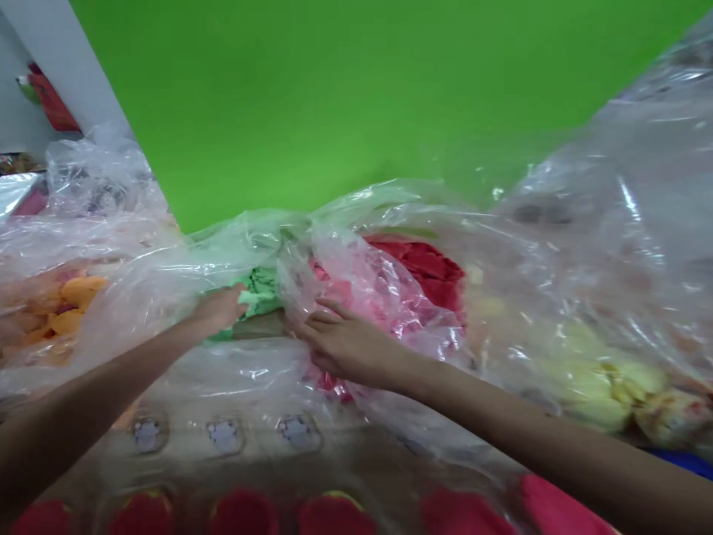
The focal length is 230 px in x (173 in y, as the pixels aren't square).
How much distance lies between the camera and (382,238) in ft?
1.67

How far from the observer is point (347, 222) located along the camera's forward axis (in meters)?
0.32

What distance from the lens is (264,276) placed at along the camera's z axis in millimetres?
413

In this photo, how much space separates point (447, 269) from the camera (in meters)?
0.49

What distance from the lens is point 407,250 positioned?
1.643 ft

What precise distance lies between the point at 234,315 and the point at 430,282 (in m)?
0.30

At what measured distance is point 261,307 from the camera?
37.9 centimetres

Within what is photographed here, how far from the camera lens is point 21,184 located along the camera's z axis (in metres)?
0.29

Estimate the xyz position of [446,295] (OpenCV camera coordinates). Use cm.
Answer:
(11.5, 5.4, 44.5)

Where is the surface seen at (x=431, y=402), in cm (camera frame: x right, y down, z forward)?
(4.9, 13.4, 22.4)

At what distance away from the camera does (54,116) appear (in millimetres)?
611

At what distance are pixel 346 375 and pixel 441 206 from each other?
0.29 metres

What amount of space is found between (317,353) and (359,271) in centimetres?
13.7

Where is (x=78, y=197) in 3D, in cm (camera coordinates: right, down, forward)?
(-64.4, -24.0, 34.3)

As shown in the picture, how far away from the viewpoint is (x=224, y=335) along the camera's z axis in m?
0.33
